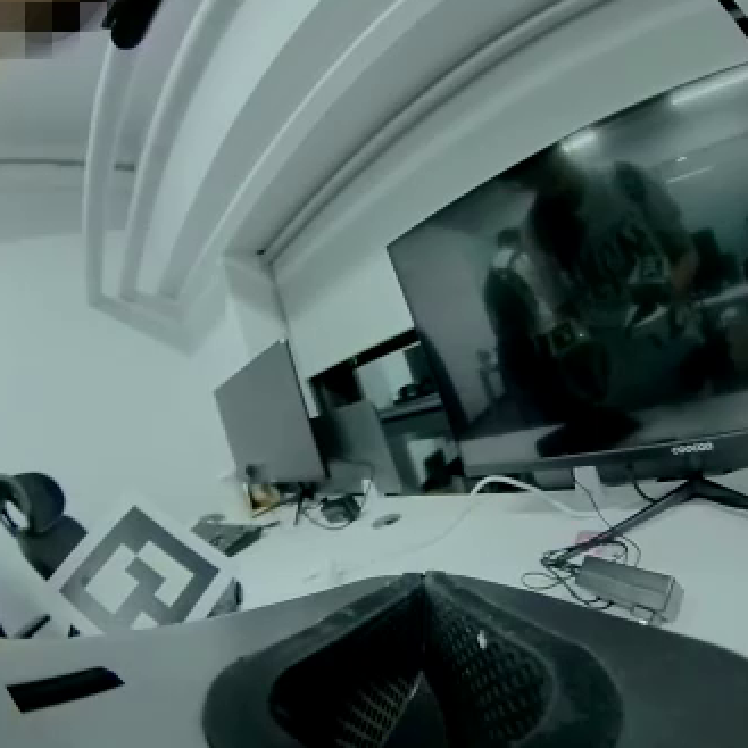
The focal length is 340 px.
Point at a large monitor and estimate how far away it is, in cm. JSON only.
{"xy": [262, 405], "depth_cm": 92.1}
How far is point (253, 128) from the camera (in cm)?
86.6
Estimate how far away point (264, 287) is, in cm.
137.3
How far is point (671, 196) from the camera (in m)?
0.251
